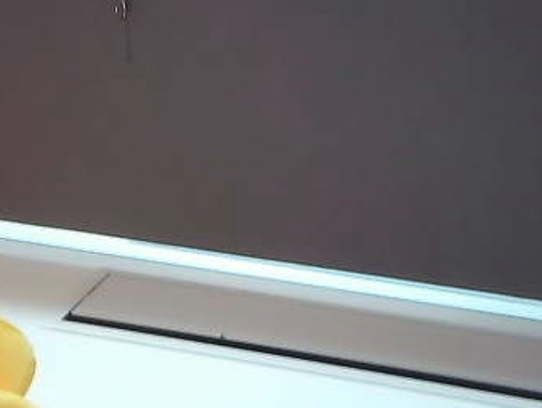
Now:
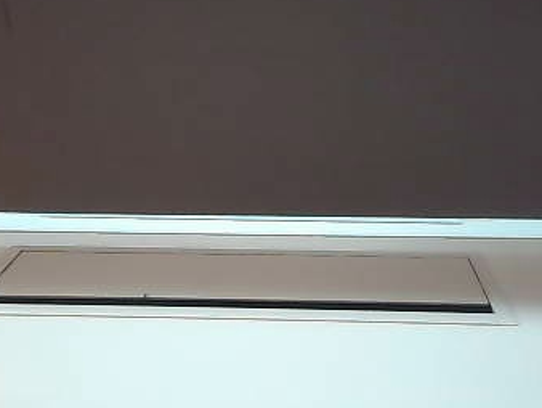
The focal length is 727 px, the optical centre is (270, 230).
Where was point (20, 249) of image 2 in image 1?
[107, 272]
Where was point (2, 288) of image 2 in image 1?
[88, 308]
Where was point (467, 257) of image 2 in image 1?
out of view
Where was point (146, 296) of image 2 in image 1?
[223, 336]
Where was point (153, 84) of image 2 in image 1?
[256, 131]
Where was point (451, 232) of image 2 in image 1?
[534, 314]
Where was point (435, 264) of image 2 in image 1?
[515, 345]
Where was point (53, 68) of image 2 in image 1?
[165, 105]
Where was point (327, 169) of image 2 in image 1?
[416, 234]
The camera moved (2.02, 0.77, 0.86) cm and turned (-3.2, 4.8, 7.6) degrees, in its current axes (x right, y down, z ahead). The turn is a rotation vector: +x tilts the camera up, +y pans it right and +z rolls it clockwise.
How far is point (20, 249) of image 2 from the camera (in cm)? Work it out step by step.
In image 1: (107, 272)
Lens distortion: small
With the camera's turn undone = (107, 272) rotated by (3.2, -4.8, -7.6) degrees = (47, 258)
Disparity in x = 47 − 20 = 27 px
Pixels from centre = 47 − 270 = -223 px
Depth = (focal length × move right − pixels from centre × move ahead) ÷ disparity = (727 × 2.02 − (-223) × 0.86) ÷ 27 = (1468.54 − (-191.78)) ÷ 27 = 1660.32 ÷ 27 = 61.5 cm
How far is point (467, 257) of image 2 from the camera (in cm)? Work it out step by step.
In image 1: out of view, so can't triangulate
Depth by eye ≈ 59.7 cm
